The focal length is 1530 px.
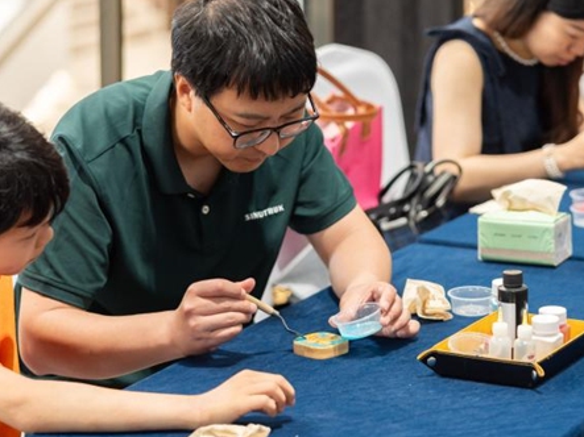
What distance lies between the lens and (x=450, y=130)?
3.28 meters

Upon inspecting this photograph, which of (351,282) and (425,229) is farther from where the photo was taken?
(425,229)

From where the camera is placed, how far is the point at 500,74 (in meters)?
3.33

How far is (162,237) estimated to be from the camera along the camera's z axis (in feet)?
7.67

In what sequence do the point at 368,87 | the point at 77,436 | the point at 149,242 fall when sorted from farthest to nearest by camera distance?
the point at 368,87
the point at 149,242
the point at 77,436

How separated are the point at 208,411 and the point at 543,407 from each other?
0.41 m

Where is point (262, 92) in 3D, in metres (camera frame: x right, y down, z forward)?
(-0.04, -0.17, 2.04)

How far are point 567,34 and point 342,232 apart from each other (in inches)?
38.0

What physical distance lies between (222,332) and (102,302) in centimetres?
39

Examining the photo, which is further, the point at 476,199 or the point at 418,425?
the point at 476,199

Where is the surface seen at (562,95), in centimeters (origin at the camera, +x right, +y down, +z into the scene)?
(61, -28, 342)

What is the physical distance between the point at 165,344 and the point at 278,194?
453mm

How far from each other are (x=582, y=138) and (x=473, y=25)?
41cm

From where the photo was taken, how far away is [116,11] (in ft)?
12.4

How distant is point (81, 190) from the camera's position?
220 cm

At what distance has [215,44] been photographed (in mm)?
2049

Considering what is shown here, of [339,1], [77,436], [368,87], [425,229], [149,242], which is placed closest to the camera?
[77,436]

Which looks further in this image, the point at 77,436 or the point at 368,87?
the point at 368,87

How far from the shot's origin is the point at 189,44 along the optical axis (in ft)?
6.84

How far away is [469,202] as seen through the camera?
3.24 meters

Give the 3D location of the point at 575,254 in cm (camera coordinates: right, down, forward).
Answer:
(48, 6, 256)

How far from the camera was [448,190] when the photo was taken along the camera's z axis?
3.12 metres

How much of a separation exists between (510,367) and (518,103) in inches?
60.9
